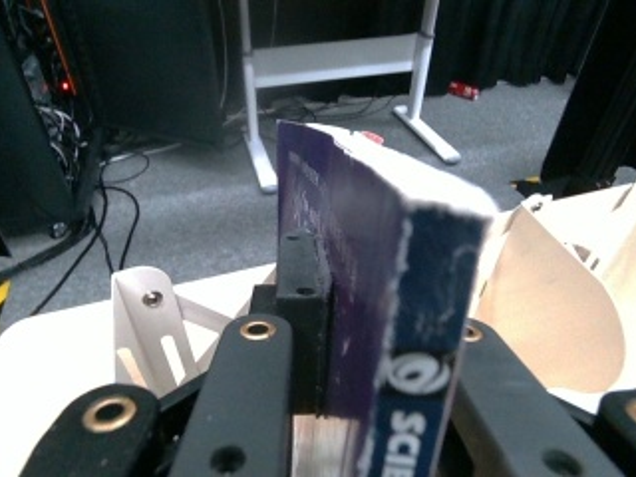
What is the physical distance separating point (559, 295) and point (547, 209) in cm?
5.6

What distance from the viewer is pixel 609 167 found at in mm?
1426

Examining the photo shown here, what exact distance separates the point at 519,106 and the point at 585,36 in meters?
0.509

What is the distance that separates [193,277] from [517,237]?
108.2cm

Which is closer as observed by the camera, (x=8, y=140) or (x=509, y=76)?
(x=8, y=140)

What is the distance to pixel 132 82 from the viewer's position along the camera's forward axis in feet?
4.992

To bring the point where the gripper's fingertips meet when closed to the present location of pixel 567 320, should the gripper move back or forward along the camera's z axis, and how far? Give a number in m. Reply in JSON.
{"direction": "forward", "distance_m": 0.137}

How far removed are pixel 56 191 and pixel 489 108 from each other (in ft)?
6.238

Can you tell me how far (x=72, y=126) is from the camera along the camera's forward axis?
145.9cm

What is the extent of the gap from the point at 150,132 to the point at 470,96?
155.3 cm

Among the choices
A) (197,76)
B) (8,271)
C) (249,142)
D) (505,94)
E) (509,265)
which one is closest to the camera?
(509,265)

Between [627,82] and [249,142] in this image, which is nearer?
[627,82]

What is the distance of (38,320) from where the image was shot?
1.228 ft

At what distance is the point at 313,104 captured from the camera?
6.819ft

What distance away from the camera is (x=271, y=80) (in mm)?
1654

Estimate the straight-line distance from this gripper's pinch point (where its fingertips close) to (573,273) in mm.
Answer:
183

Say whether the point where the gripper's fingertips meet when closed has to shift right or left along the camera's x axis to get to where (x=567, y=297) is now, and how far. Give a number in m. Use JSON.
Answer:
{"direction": "right", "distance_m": 0.135}

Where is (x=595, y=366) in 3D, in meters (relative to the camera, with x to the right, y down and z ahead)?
(0.149, 0.069, 0.240)

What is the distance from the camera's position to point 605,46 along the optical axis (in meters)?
1.256

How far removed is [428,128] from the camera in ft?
6.200

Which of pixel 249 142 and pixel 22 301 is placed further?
pixel 249 142

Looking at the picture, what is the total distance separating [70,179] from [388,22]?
1334 millimetres

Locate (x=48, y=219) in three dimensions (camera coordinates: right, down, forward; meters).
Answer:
(-0.851, -0.060, 1.306)

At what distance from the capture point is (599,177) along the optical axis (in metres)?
1.446

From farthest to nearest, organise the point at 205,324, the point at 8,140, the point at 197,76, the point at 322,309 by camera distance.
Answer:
the point at 197,76 → the point at 8,140 → the point at 205,324 → the point at 322,309

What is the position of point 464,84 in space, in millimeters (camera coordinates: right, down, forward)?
(740, -786, 2242)

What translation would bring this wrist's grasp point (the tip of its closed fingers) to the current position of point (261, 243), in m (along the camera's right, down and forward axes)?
(-0.184, 0.008, 1.241)
